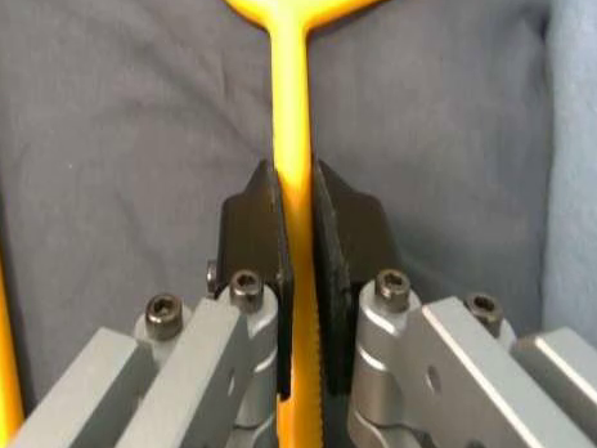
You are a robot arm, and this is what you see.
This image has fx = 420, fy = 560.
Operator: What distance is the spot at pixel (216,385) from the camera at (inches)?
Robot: Around 2.7 in.
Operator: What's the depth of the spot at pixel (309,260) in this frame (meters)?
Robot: About 0.129 m from the camera.
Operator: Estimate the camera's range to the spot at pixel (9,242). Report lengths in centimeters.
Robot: Maybe 14.1 cm.
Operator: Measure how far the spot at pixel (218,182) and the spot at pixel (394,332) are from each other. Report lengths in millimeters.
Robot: 86 mm or so.
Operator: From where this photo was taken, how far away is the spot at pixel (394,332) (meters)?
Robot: It's 0.088 m away.
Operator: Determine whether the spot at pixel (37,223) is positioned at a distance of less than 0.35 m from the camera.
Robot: yes
